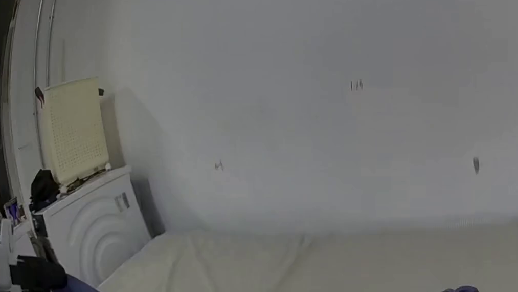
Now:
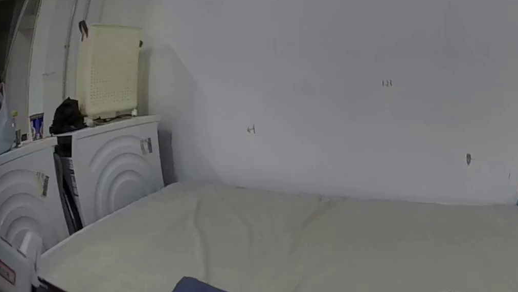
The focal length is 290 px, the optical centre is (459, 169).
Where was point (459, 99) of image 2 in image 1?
[453, 90]
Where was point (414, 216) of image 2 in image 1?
[415, 255]
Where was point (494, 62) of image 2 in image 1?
[492, 35]
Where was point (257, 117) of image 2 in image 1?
[223, 151]
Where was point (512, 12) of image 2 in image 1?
out of view
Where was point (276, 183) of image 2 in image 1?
[258, 222]
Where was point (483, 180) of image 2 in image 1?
[499, 189]
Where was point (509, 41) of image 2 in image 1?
[507, 5]
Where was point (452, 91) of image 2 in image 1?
[442, 82]
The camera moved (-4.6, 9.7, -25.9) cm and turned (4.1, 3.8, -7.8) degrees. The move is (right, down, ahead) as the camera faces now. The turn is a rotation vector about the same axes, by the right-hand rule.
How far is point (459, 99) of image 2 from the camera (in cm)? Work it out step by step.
Same point in image 1: (453, 90)
Lens distortion: small
Without the rotation = (453, 90) rotated by (-4.1, -3.8, 7.8) degrees = (443, 110)
Shift in x = 443 - 459 = -16 px
Pixels from centre = 443 - 459 = -16 px
Depth = (focal length * move right - pixels from centre * move ahead) / shift = (290 * (-4.6) - (-16) * (-25.9)) / (-16) = (-1334 - 414.4) / (-16) = -1748.4 / (-16) = 109.3 cm
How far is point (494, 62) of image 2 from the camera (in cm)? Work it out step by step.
Same point in image 1: (492, 35)
Lens distortion: too large to triangulate
Depth ≈ 107.3 cm
